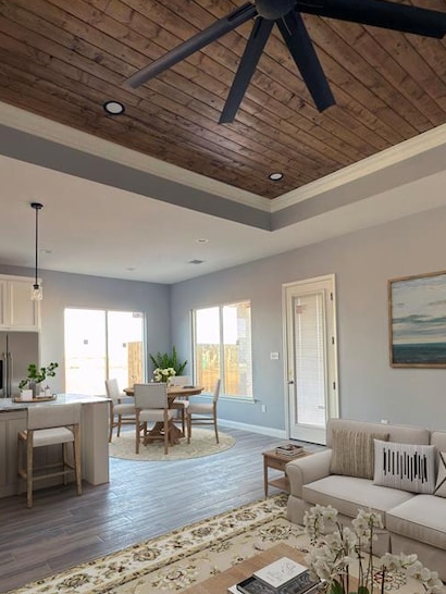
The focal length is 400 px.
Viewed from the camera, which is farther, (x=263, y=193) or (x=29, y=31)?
(x=263, y=193)

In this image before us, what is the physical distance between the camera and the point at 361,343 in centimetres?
520

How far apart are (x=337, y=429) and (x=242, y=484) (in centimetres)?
128

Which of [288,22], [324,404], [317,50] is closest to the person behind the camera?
[288,22]

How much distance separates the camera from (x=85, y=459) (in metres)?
3.95

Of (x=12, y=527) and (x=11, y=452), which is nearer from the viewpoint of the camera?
(x=12, y=527)

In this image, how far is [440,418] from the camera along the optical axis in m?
4.41

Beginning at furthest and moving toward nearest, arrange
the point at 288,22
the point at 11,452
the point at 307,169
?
the point at 307,169 → the point at 11,452 → the point at 288,22

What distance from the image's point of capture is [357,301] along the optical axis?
5.29 m

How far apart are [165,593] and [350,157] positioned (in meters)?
4.03

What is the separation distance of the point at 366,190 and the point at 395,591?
353cm

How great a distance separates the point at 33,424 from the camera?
3.52 m

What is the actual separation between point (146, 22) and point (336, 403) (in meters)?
4.64

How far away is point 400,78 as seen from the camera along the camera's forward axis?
308cm

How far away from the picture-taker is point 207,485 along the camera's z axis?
3.85 meters

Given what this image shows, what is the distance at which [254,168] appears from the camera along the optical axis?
14.1ft

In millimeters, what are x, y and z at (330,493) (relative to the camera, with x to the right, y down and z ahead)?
(762, 1421, 2741)

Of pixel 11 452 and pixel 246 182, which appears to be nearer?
pixel 11 452

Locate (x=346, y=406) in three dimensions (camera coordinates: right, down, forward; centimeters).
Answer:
(162, 149, 525)

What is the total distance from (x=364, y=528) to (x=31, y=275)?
6.52m

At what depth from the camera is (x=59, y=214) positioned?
426cm

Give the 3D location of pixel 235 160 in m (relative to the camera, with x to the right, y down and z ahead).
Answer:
(0.10, -1.30, 4.13)

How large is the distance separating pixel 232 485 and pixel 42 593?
7.07 ft
